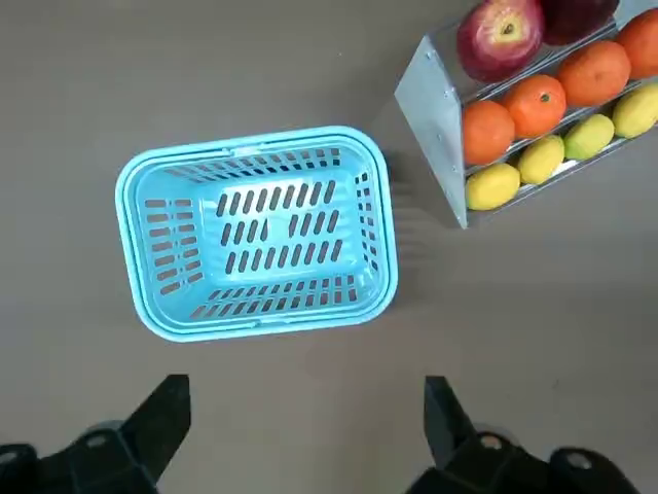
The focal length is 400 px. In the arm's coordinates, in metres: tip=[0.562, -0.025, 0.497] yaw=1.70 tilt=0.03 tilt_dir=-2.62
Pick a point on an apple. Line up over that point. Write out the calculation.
Apple: pixel (572, 20)
Spot straight below the gripper: (334, 254)
Offset right in the picture ≈ 0.231 m
Offset up in the picture ≈ 0.245 m
Picture right, in the arm's axes = (cos(yaw), sin(yaw)) = (cos(1.70), sin(1.70)) = (-0.129, 0.992)
Picture up, in the arm's axes = (-sin(yaw), cos(yaw)) = (-0.992, -0.129)
Move = offset right * picture right + offset up * picture up = 0.231 * (-0.129, 0.992) + 0.245 * (-0.992, -0.129) = (-0.273, 0.198) m
Target = tip + move = (0.562, -0.025) + (-0.273, 0.198) = (0.289, 0.173) m
Length of the move = sqrt((-0.273)^2 + 0.198^2) = 0.337 m
Lined up already (within 0.02 m)? 0.337 >= 0.02, so no
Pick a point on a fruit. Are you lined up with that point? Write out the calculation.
Fruit: pixel (499, 36)
Spot straight below the gripper: (334, 254)
Offset right in the picture ≈ 0.159 m
Offset up in the picture ≈ 0.228 m
Picture right, in the arm's axes = (cos(yaw), sin(yaw)) = (cos(1.70), sin(1.70)) = (-0.129, 0.992)
Picture up, in the arm's axes = (-sin(yaw), cos(yaw)) = (-0.992, -0.129)
Move = offset right * picture right + offset up * picture up = 0.159 * (-0.129, 0.992) + 0.228 * (-0.992, -0.129) = (-0.247, 0.128) m
Target = tip + move = (0.562, -0.025) + (-0.247, 0.128) = (0.315, 0.103) m
Length of the move = sqrt((-0.247)^2 + 0.128^2) = 0.278 m
Lined up (within 0.02 m)? 0.278 >= 0.02, so no
